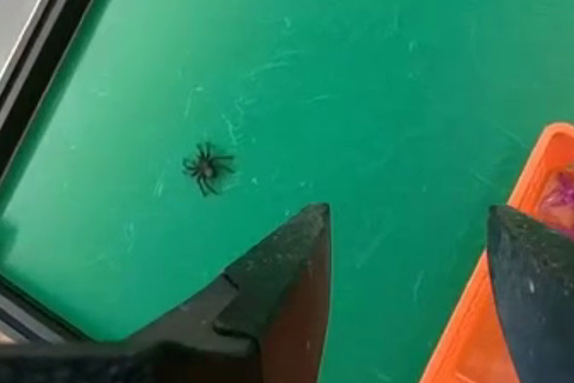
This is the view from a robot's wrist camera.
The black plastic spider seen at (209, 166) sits 0.261 m from the gripper's fingertips.
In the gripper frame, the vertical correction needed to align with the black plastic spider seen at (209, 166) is 0.084 m down.
